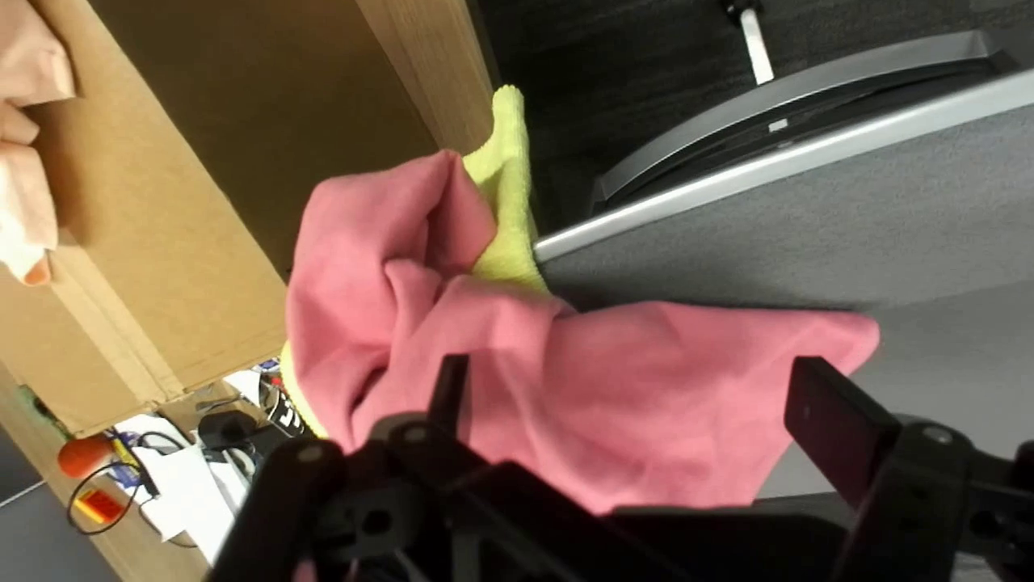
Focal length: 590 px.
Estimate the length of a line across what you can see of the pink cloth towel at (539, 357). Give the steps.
Physical span ≈ 17.9 cm
Edges: (295, 260), (781, 454)
Apparent span = sqrt((781 - 295)^2 + (454 - 260)^2) = 523 px
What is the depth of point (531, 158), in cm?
134.1
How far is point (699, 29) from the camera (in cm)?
112.0
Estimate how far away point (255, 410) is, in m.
0.887
